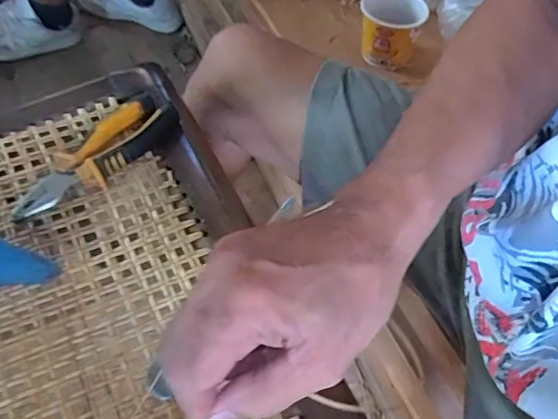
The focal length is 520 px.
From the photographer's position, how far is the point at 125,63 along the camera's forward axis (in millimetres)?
1262

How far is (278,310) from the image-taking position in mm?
224

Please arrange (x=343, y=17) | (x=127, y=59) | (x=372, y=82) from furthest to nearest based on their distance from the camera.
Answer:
(x=127, y=59) > (x=343, y=17) > (x=372, y=82)

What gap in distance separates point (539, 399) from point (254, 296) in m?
0.246

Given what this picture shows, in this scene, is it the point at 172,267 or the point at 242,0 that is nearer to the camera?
the point at 172,267

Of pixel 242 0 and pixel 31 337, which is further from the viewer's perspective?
pixel 242 0

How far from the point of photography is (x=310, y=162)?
0.549 metres

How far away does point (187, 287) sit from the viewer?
16.08 inches

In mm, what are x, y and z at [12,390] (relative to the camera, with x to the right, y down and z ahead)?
(-179, 124, 367)

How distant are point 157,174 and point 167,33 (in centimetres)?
86.8

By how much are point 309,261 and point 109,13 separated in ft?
4.188

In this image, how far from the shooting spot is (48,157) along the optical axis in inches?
19.28

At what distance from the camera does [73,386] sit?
0.366 metres

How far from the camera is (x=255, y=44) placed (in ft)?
1.879

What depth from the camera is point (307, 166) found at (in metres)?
0.550

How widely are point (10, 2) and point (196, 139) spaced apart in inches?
33.74

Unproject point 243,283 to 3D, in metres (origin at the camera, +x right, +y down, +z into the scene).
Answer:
(-0.015, 0.033, 0.227)

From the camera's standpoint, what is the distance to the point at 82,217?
45.2 centimetres

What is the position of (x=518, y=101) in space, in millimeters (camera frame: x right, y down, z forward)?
(144, -65, 301)

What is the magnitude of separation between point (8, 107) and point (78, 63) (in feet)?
0.579

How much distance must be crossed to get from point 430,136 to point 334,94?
26.7 cm

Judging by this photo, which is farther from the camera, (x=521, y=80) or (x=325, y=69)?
(x=325, y=69)

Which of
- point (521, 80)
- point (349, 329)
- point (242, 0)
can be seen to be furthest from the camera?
point (242, 0)
